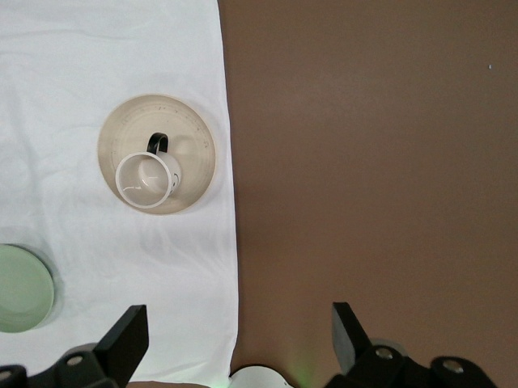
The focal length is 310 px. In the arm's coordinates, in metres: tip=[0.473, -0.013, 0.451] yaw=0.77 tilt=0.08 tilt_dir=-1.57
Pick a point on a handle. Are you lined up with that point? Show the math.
Handle: at (159, 141)
Where the gripper would land: (266, 184)
Error right in the image ≈ -0.181 m
Error up in the image ≈ 0.086 m
Image right, in the arm's axes = (cos(yaw), sin(yaw)) = (cos(0.77), sin(0.77)) = (0.718, 0.696)
Image up, in the arm's axes = (-sin(yaw), cos(yaw)) = (-0.696, 0.718)
Move = error right × image right + error up × image up = -0.181 × (0.718, 0.696) + 0.086 × (-0.696, 0.718) = (-0.190, -0.064) m
Goal = tip + move = (0.473, -0.013) + (-0.190, -0.064) = (0.283, -0.077) m
Distance to move = √((-0.190)² + (-0.064)²) = 0.200 m
Lined up (within 0.02 m)? 0.200 ≥ 0.02, so no
